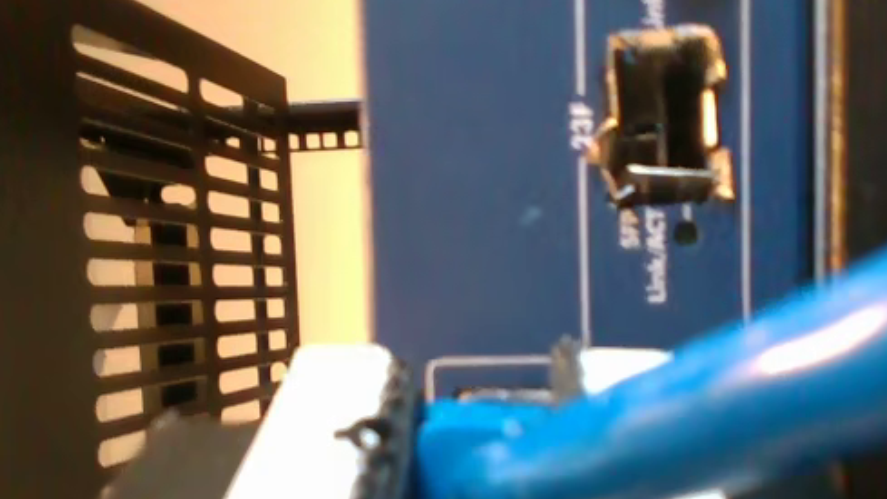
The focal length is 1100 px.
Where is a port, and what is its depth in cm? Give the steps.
Location: (659, 153)
Endpoints: (653, 29), (663, 201)
Apparent span = √((663 − 653)² + (201 − 29)²) = 172 px
True span ≈ 1.6 cm
Distance = focal length × true span ÷ apparent span = 1100 × 1.6 ÷ 172 = 10.2 cm
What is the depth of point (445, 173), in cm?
10.8
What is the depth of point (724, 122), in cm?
10.3
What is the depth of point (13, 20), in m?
0.302
